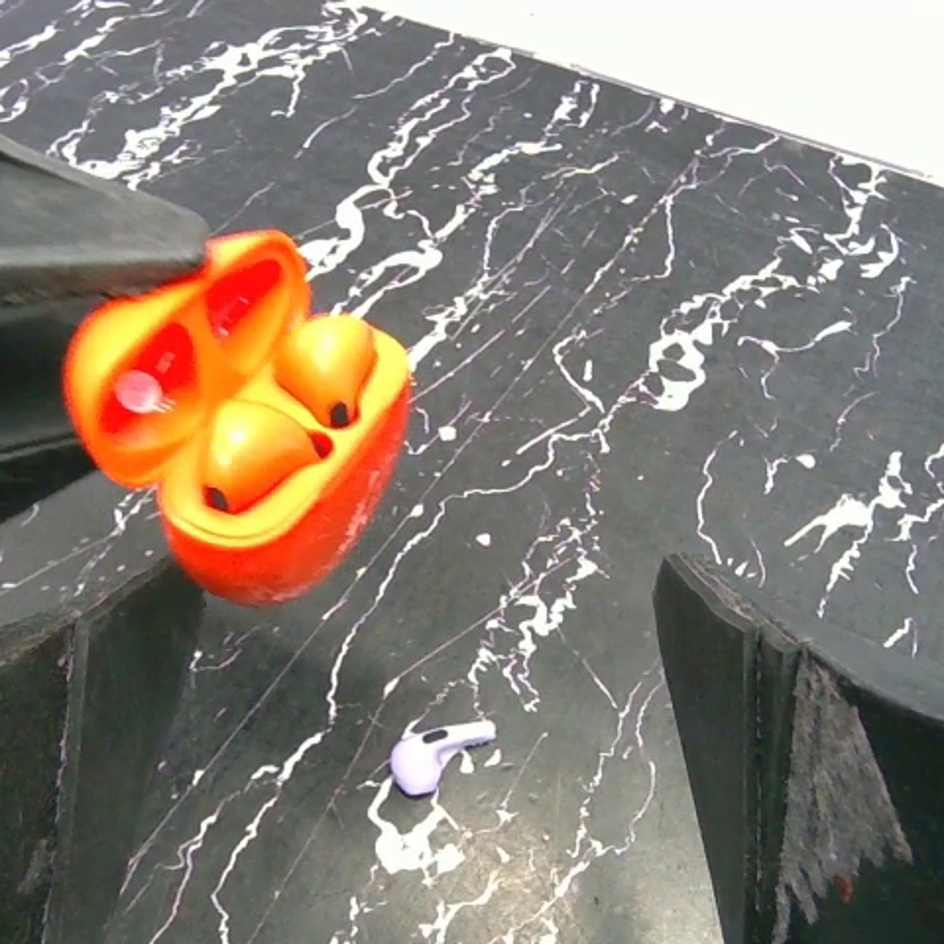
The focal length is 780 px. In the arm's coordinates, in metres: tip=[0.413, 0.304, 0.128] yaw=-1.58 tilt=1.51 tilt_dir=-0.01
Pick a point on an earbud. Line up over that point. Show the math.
Earbud: at (325, 362)
Where the gripper would land: (451, 729)
Error right in the picture ≈ -0.011 m
Error up in the picture ≈ 0.007 m
Picture right, in the arm's axes = (cos(yaw), sin(yaw)) = (cos(-1.58), sin(-1.58)) = (-0.009, -1.000)
Picture up, in the arm's axes = (-sin(yaw), cos(yaw)) = (1.000, -0.009)
Move = error right × picture right + error up × picture up = -0.011 × (-0.009, -1.000) + 0.007 × (1.000, -0.009) = (0.007, 0.011) m
New position = tip + move = (0.413, 0.304) + (0.007, 0.011) = (0.420, 0.315) m
Length of the move = √(0.007² + 0.011²) = 0.013 m
Lined up before the move (within 0.02 m)? 0.013 < 0.02, so yes
